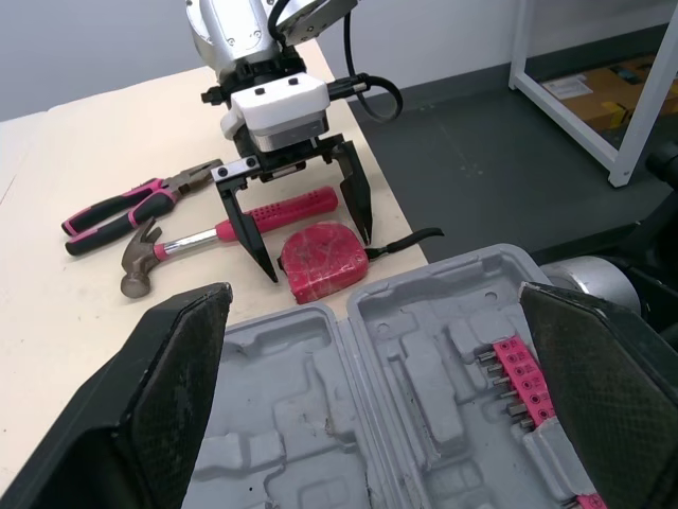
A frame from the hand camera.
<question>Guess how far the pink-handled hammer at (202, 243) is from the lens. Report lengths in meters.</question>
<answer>Somewhere near 0.333 meters.</answer>
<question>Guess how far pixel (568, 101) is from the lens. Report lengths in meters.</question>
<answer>Somewhere near 1.452 meters.</answer>
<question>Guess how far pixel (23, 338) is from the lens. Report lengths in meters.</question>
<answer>Somewhere near 0.307 meters.</answer>
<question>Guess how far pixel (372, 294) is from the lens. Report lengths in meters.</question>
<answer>Somewhere near 0.256 meters.</answer>
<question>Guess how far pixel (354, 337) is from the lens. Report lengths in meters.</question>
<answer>Somewhere near 0.240 meters.</answer>
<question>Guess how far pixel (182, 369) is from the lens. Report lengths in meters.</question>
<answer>Somewhere near 0.070 meters.</answer>
